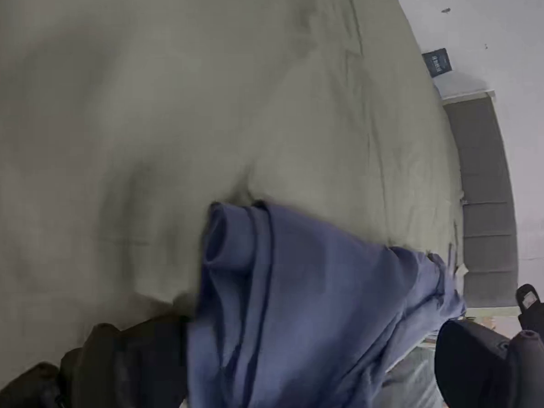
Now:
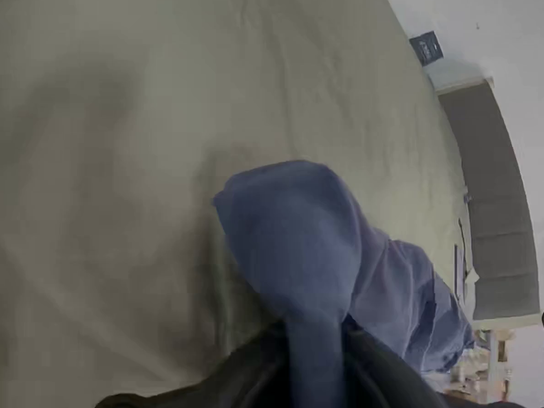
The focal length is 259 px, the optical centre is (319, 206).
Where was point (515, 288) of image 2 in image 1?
[498, 282]
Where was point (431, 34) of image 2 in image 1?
[443, 50]
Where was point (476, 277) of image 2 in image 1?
[465, 270]
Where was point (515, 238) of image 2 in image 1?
[501, 239]
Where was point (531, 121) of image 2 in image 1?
[526, 131]
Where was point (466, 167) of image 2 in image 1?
[463, 173]
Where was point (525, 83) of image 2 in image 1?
[523, 98]
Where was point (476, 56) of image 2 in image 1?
[481, 71]
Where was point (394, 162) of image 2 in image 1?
[419, 190]
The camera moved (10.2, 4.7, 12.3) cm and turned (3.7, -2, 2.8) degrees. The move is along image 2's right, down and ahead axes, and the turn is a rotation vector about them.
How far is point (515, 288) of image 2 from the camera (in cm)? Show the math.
Same point in image 1: (498, 282)
Lens distortion: too large to triangulate
Depth by eye ≈ 76.2 cm
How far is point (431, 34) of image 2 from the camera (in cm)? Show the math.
Same point in image 1: (443, 50)
Lens distortion: too large to triangulate
Depth by eye ≈ 95.6 cm
